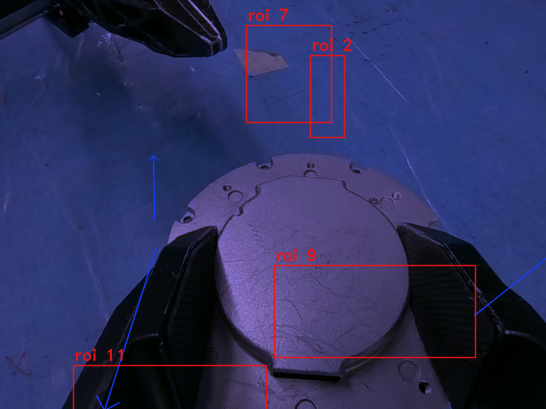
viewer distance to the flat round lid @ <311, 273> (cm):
8.9
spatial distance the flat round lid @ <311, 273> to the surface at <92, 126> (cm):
15.8
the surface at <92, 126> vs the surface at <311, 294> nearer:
surface at <311, 294>
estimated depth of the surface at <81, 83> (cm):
20.3
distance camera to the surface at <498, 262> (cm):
13.4
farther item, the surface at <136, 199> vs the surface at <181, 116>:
surface at <181, 116>
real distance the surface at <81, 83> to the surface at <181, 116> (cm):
7.3
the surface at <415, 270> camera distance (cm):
9.0
